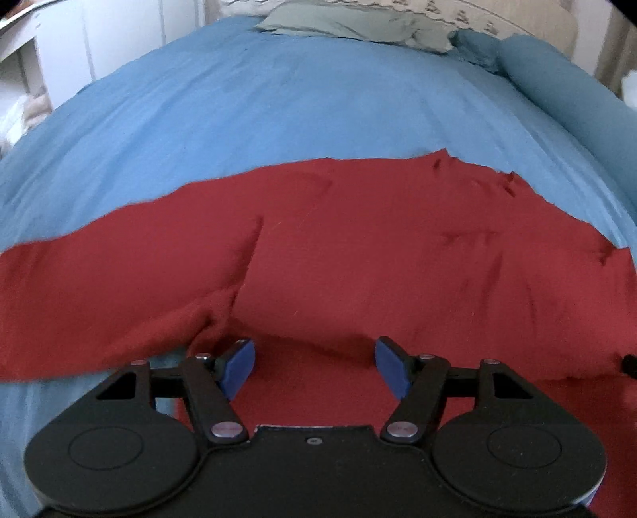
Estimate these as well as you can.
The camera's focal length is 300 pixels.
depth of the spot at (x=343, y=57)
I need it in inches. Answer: 20.0 inches
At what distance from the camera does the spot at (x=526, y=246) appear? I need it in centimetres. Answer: 21.0 centimetres
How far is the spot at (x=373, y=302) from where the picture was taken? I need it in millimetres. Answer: 167 millimetres
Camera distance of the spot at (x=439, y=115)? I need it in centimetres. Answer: 35.9 centimetres
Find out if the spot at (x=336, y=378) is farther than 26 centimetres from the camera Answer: No
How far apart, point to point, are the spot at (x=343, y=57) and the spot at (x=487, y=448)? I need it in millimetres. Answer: 687 millimetres
